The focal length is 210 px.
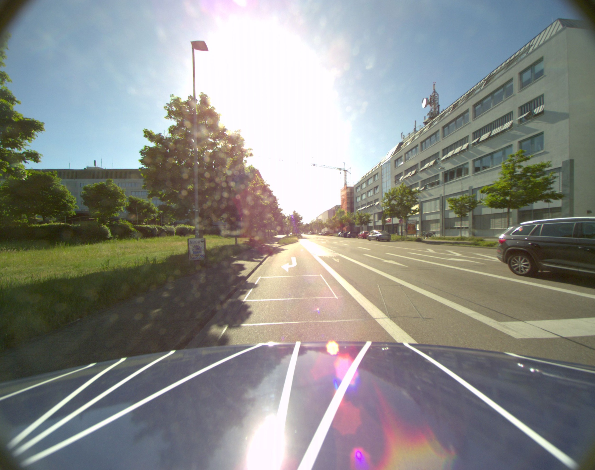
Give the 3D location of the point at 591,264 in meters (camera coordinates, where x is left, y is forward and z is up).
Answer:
(-6.62, 4.72, -0.60)

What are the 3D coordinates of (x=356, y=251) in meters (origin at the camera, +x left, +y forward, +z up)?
(-4.45, 15.97, -1.09)

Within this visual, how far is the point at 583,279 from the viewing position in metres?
4.82

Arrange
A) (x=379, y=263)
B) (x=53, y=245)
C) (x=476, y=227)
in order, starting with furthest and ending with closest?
(x=476, y=227) → (x=53, y=245) → (x=379, y=263)

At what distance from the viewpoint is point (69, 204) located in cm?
2713

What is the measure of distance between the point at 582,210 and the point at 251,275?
28.4m

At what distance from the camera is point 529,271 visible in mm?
5988

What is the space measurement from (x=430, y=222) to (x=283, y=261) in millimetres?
33917

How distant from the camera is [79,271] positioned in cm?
902

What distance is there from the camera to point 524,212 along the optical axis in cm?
2191

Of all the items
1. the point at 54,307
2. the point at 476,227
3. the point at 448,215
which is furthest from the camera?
the point at 448,215

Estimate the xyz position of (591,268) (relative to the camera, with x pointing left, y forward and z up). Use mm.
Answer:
(-6597, 4701, -699)

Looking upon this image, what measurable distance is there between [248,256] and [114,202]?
79.5ft

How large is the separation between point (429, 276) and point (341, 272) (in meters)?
3.04

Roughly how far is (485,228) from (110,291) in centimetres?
3479

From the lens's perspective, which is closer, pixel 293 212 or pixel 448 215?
pixel 448 215

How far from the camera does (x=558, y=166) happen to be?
18.5 metres

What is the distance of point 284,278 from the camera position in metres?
7.53

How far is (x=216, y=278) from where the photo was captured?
7.10 metres

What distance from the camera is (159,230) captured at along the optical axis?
3284 centimetres

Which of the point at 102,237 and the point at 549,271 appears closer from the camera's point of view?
the point at 549,271

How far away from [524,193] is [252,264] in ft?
58.8

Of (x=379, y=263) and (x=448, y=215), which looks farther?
(x=448, y=215)
